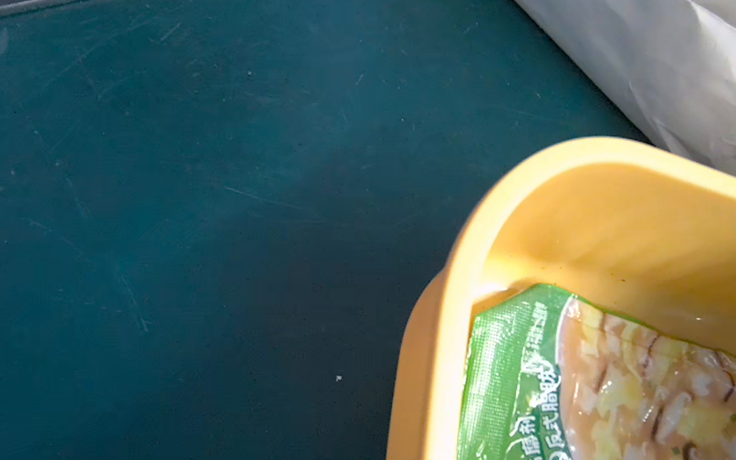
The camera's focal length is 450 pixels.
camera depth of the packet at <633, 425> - 128 mm
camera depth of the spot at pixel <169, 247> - 197 mm
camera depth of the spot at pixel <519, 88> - 239 mm
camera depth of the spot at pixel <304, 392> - 179 mm
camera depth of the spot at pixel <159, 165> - 210 mm
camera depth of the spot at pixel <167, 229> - 200 mm
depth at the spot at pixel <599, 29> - 219 mm
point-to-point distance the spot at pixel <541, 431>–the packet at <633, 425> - 33 mm
